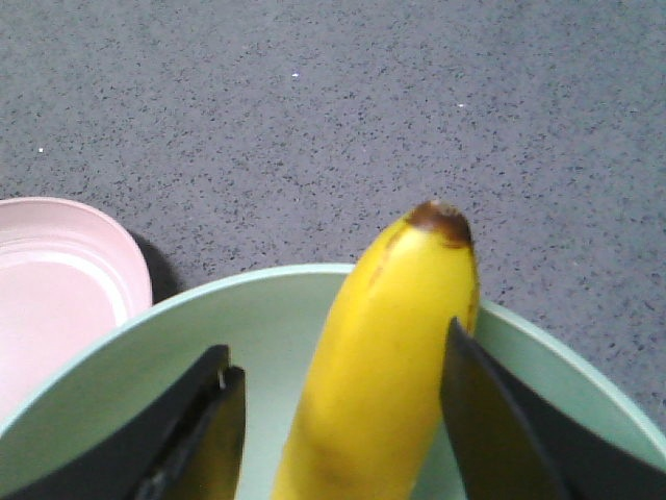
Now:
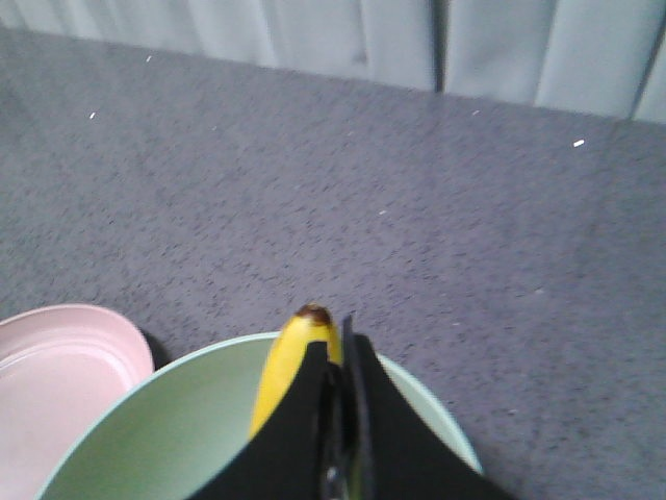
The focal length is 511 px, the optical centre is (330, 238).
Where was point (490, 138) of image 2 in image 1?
[609, 16]
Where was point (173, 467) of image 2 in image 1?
hidden
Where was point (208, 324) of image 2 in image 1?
[227, 237]
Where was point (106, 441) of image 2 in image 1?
[69, 411]
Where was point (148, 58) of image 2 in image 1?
out of view
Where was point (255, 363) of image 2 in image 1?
[305, 305]
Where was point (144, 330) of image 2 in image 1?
[142, 240]
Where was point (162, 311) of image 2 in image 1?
[167, 216]
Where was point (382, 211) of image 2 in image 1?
[461, 104]
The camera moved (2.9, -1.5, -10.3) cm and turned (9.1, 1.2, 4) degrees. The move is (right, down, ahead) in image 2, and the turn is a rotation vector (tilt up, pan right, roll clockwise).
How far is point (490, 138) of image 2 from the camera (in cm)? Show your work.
In image 1: (609, 16)
Lens distortion: small
With the camera's turn undone = (609, 16) rotated by (-9.1, -1.2, -4) degrees = (568, 92)
Shift in x = 568 − 490 = 78 px
Pixels from centre = 568 − 330 = 238 px
Depth = (focal length × move right − pixels from centre × move ahead) / shift = (511 × 2.9 − 238 × (-10.3)) / 78 = (1481.9 − (-2451.4)) / 78 = 3933.3 / 78 = 50.4 cm
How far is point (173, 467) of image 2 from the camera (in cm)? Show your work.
In image 1: hidden, so can't triangulate
Depth ≈ 27.2 cm
